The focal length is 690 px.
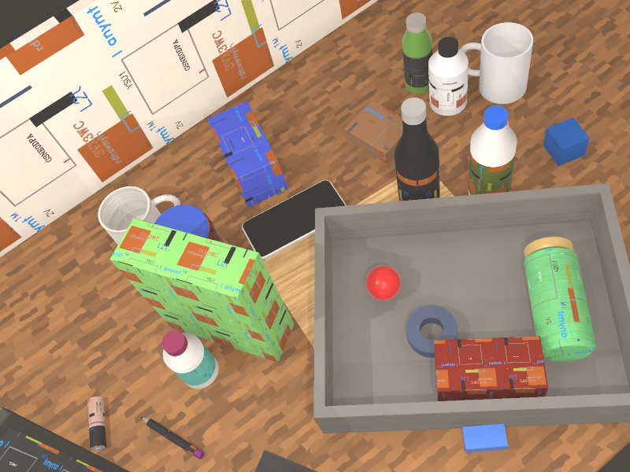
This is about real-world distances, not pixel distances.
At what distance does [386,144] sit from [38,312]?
59.9cm

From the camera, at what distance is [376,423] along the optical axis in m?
0.848

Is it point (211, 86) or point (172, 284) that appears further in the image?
point (211, 86)

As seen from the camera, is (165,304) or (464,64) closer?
(165,304)

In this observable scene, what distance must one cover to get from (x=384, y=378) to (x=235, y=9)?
0.617m

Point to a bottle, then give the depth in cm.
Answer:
(492,153), 90.7 cm

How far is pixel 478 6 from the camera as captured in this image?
1.228 m

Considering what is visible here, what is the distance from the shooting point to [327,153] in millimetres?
1120

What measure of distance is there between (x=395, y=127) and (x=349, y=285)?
0.275m

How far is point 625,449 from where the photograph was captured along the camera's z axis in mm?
1567

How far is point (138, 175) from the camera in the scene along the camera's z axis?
1163 mm

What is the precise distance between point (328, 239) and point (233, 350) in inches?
8.24

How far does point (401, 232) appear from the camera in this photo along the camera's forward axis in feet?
3.309

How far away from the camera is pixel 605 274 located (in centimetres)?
91.9

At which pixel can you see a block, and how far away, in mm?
(484,437), 839 mm

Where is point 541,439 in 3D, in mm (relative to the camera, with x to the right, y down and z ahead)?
(279, 251, 845)

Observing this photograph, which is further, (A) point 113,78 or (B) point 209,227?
(A) point 113,78

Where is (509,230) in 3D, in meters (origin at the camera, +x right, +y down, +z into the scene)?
(0.280, -0.007, 0.990)

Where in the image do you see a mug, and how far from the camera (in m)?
(500,71), 1.050 m

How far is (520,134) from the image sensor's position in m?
1.076

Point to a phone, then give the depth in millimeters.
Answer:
(290, 219), 1056 millimeters
